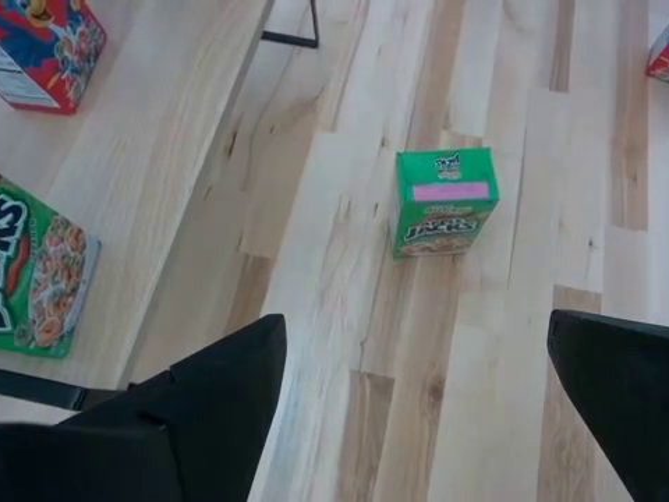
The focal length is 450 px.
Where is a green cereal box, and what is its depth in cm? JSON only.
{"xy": [446, 181], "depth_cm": 32.5}
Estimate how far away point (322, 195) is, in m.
0.454
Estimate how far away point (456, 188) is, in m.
0.323
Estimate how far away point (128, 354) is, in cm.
25.2
